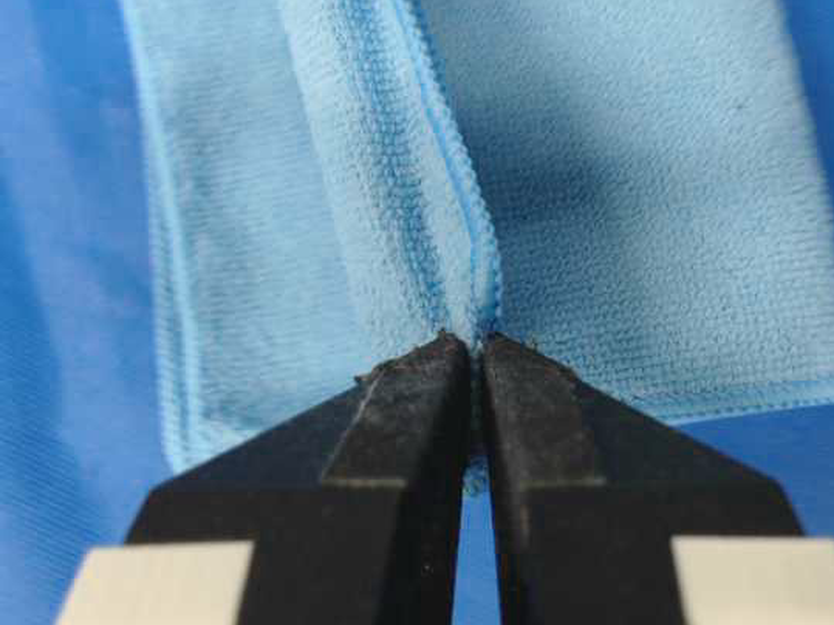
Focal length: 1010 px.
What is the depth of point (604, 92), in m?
0.21
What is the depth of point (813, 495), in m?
0.21
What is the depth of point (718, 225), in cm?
20.4
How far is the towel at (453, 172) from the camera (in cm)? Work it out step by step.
True span: about 13.8 cm
Edge pixels: (151, 201), (813, 138)
Span in the image = sqrt((813 - 151)^2 + (201 - 138)^2) = 665 px
Distance = focal length * true span / span in the image = 1010 * 13.8 / 665 = 21.0 cm
